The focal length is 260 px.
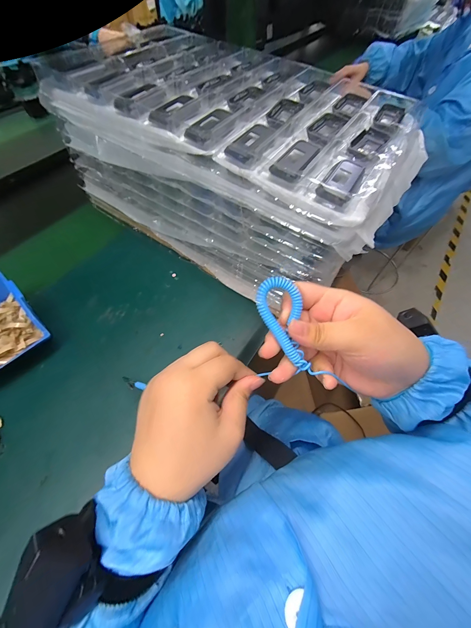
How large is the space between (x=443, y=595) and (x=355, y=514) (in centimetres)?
5.1

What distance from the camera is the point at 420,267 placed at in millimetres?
1507

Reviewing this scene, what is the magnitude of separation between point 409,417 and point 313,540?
4.61 inches

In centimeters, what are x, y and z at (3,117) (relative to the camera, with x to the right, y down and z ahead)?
(-63.0, -53.2, 70.6)

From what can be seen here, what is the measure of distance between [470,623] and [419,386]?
12.8 centimetres

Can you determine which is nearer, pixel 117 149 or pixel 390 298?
pixel 117 149

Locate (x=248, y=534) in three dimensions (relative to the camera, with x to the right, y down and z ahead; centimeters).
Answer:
(1.0, 16.4, 19.3)

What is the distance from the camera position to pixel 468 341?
1296mm

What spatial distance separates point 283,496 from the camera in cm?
20.9

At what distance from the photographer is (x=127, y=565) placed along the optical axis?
0.165m

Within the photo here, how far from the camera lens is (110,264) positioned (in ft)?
1.545

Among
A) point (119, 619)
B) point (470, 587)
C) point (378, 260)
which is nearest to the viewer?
point (470, 587)

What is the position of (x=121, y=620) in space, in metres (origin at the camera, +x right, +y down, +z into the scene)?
(-0.076, 0.204, 0.173)

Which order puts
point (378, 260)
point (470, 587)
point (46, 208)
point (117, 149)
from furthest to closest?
point (378, 260) > point (46, 208) > point (117, 149) > point (470, 587)

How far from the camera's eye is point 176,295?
452 mm

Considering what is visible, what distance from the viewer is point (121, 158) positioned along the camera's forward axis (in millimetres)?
390

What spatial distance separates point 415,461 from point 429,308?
4.852 ft

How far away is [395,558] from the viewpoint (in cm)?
16.0

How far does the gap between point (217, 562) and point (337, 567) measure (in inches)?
3.17

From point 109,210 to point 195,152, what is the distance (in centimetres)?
28.3

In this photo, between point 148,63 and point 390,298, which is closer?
point 148,63

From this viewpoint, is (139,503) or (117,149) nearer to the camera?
(139,503)

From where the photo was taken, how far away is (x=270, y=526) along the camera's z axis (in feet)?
0.630
